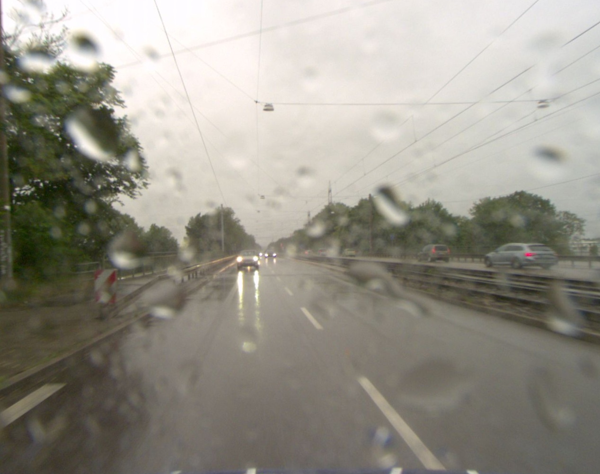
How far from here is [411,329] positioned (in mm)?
9117

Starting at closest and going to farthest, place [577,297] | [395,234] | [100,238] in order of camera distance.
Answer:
[577,297] < [100,238] < [395,234]

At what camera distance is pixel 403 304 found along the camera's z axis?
12598 mm

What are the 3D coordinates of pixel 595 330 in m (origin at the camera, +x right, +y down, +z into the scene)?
(4.91, 1.60, 7.88)

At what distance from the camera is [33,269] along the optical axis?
13189 millimetres

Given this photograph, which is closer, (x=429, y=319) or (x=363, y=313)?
(x=429, y=319)

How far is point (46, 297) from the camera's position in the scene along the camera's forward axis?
12.6 m

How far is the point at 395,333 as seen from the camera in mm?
8792

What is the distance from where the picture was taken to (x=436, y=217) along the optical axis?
7705 cm

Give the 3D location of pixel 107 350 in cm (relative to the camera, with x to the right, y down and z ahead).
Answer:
(-343, 200, 716)

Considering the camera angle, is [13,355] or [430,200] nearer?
[13,355]

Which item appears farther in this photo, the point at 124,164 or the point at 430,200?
the point at 430,200

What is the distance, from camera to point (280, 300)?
47.3 feet

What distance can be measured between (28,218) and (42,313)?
12.6 ft

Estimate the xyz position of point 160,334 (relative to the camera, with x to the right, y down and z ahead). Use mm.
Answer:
(-3192, 2190, 9276)

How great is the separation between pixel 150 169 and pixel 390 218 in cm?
6719

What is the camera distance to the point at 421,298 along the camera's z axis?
13165 millimetres

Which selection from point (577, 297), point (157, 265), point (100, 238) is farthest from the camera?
point (157, 265)

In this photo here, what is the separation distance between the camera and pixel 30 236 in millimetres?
12028

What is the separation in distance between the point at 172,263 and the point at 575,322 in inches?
1121

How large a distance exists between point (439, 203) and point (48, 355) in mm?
78605

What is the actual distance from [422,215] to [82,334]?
235ft

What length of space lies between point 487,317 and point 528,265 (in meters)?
16.9
